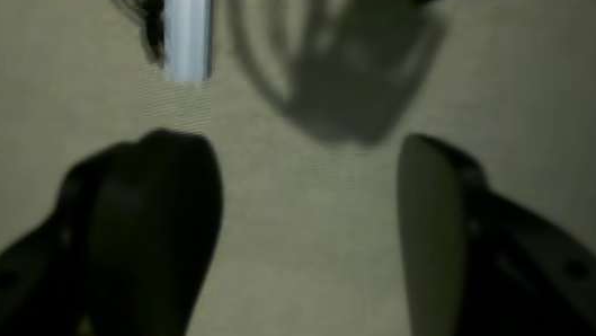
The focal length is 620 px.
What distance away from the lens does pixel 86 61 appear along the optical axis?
0.89 metres

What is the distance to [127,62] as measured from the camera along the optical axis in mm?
887

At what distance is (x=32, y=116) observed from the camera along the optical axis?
3.073 ft

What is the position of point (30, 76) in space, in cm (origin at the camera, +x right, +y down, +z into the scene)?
(-39.2, -13.4, 90.3)

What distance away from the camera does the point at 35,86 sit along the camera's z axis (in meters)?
0.91

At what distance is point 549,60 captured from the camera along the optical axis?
809 mm

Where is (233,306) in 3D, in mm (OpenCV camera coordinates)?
(-112, 240, 1057)

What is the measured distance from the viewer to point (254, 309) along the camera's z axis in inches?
41.57

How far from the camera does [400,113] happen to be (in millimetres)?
892

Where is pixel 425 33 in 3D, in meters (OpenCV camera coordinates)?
(0.168, -0.177, 0.834)

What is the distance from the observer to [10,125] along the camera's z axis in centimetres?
94.5

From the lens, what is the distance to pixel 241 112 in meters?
0.91
